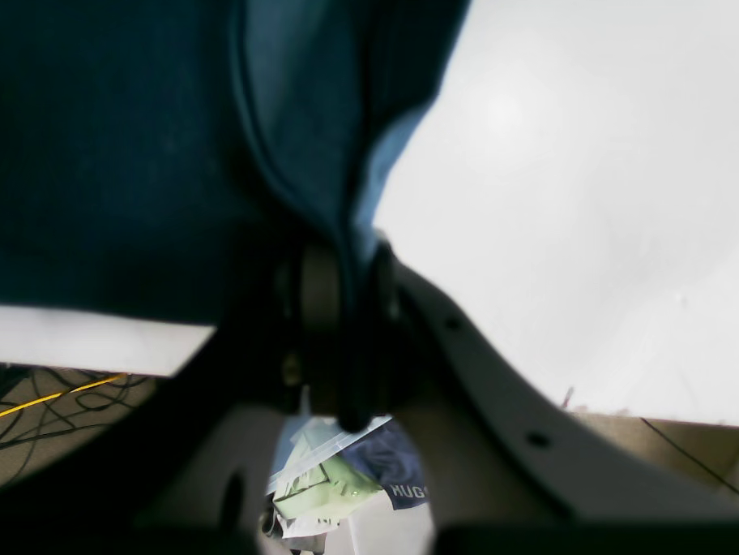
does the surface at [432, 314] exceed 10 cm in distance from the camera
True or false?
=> False
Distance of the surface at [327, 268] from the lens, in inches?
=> About 3.7 in
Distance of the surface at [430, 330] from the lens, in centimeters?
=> About 8.0 cm
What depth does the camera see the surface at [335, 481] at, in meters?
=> About 0.890 m
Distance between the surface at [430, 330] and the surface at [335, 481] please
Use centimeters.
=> About 90.8 cm
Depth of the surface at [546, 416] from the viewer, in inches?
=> About 2.5 in
